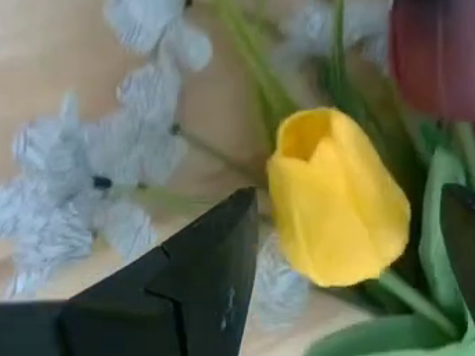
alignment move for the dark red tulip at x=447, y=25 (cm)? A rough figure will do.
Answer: right: 2, up: 4
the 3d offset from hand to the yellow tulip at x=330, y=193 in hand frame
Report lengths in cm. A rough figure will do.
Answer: left: 0, up: 1, back: 1
